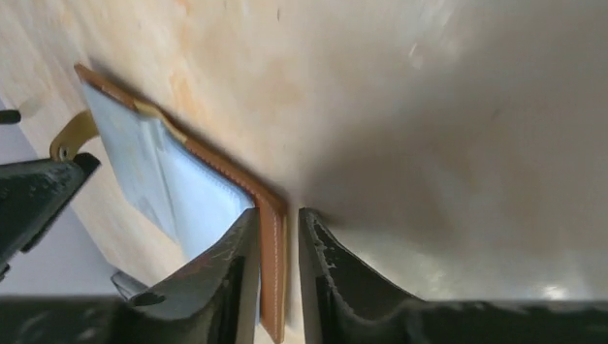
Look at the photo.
The spot at (314, 103) sits 11.6 cm from the camera.
Seen from the camera, the spot at (101, 257) lies further off than the spot at (66, 12) by about 48.7 cm.
The spot at (150, 234) sits deeper in the scene than the spot at (563, 272), by 24.9 cm.
The actual distance between the spot at (314, 103) and the spot at (150, 234) is close to 26.5 cm.
From the lens, the spot at (324, 160) is about 12.6 cm away.
The distance between the lens and the spot at (282, 18) is 10.8 cm.
